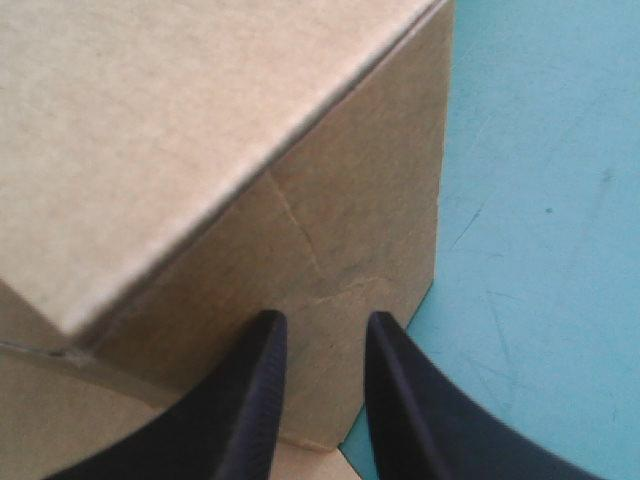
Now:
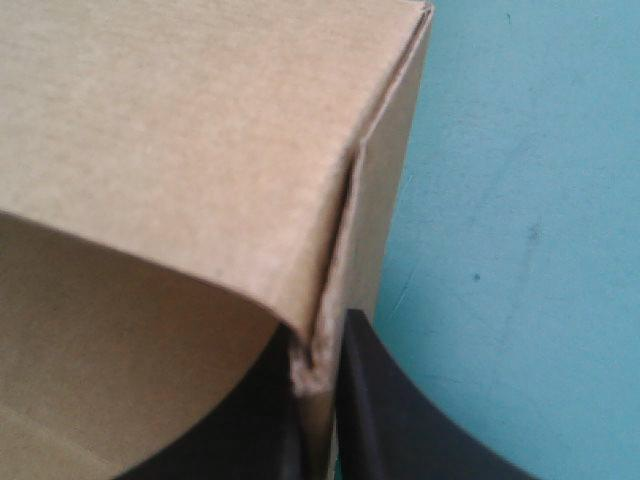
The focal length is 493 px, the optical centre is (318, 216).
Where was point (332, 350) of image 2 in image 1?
moved
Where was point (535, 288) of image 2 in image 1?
[605, 225]
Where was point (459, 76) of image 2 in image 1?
[544, 31]
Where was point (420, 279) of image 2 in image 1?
[492, 208]
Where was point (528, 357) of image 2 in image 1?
[593, 285]
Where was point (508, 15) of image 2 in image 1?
out of view
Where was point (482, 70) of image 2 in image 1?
[567, 27]
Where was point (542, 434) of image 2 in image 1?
[601, 353]
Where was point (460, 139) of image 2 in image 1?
[541, 87]
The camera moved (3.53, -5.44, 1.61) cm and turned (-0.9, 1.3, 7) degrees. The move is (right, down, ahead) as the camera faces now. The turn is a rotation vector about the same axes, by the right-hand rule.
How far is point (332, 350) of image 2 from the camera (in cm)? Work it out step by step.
Match in image 1: it moved, so can't triangulate
Estimated depth ≈ 9.3 cm
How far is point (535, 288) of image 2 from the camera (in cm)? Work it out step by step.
Match in image 1: (605, 225)
Lens distortion: small
Without the rotation = (605, 225) rotated by (0.9, -1.3, -7) degrees = (589, 183)
Shift in y = 183 - 288 = -105 px
Pixels from centre = 183 - 216 = -33 px
Depth = (focal length × move down - pixels from centre × move ahead) / shift = (493 × (-5.44) - (-33) × 1.61) / (-105) = (-2681.92 - (-53.13)) / (-105) = -2628.79 / (-105) = 25.0 cm
